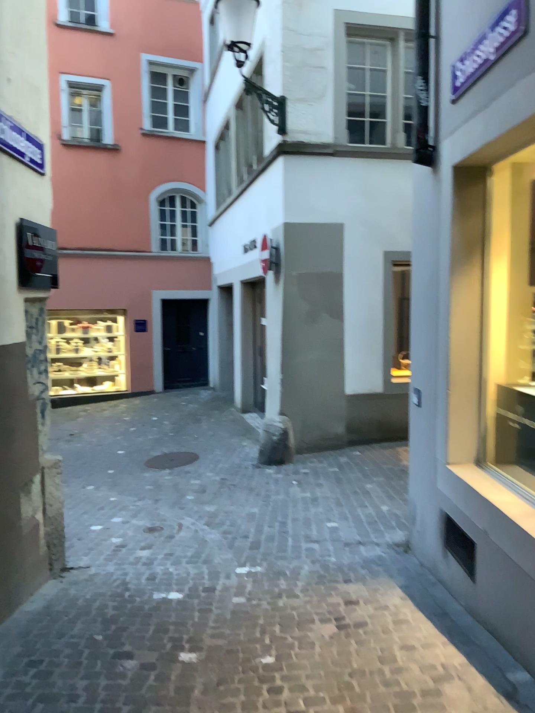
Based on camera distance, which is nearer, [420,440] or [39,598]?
[39,598]

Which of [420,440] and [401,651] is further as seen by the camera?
[420,440]

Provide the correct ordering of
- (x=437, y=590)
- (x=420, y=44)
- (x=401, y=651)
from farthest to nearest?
1. (x=420, y=44)
2. (x=437, y=590)
3. (x=401, y=651)

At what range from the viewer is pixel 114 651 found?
2.79 metres

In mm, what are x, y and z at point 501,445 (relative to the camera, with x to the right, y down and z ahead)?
(1372, 566, 3480)

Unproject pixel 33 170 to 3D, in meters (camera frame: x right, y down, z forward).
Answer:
(-1.41, -1.09, 3.62)

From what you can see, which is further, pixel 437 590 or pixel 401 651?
pixel 437 590

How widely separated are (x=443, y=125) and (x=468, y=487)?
6.54 feet

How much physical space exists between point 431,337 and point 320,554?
1742mm

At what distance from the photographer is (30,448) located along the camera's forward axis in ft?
11.8

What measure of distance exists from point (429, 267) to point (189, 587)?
2469 mm

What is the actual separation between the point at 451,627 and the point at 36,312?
3020 millimetres

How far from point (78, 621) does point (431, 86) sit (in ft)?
11.9

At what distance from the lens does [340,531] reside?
182 inches

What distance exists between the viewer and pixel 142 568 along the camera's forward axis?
4.03m

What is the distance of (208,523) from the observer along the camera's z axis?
4980 mm

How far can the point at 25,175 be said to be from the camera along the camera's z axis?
141 inches

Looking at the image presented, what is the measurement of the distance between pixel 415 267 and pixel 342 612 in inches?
85.3

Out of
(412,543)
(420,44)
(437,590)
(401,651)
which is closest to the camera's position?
(401,651)

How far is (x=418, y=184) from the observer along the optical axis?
3.83 meters

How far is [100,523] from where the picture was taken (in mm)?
4953

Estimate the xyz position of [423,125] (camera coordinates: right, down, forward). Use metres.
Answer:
(0.96, -1.36, 3.64)

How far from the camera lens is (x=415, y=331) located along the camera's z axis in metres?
3.97
